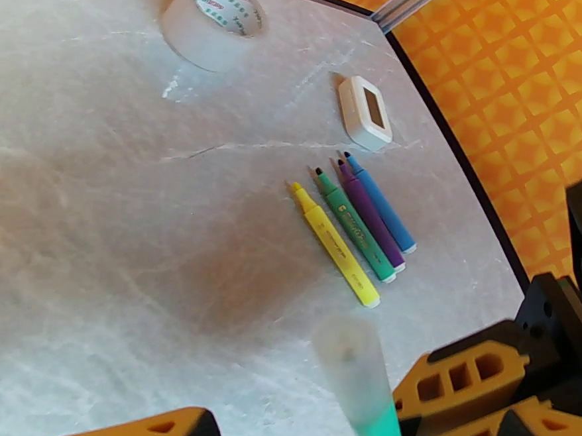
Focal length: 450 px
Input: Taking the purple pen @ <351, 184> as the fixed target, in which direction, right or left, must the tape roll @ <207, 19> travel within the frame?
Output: right
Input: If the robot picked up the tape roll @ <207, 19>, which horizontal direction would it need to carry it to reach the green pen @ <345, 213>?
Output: right
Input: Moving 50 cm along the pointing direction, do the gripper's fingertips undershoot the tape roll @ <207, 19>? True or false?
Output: false
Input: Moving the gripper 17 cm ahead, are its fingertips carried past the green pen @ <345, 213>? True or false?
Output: false
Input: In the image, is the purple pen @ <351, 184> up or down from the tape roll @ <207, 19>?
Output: down
